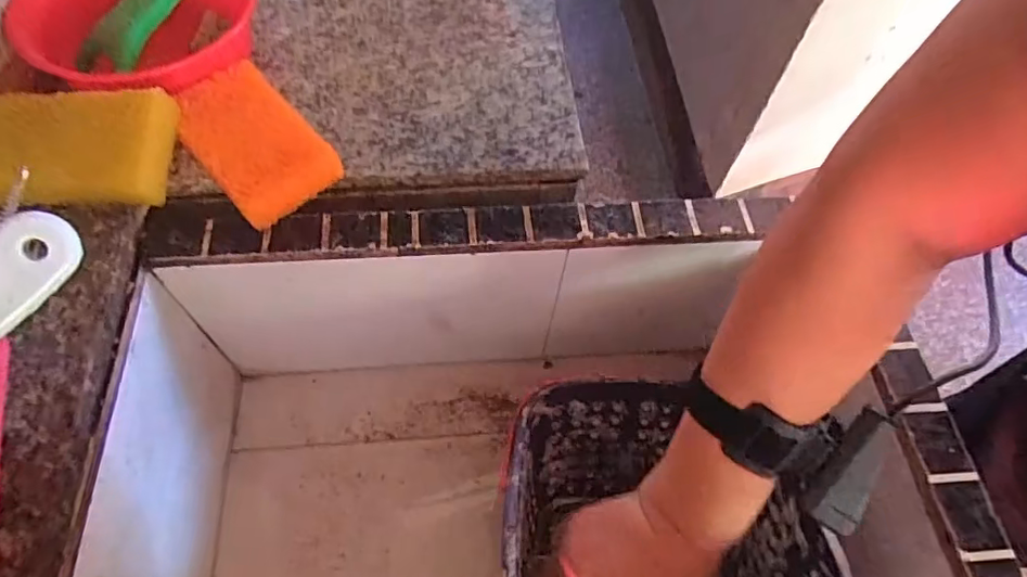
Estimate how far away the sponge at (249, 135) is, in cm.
44.2
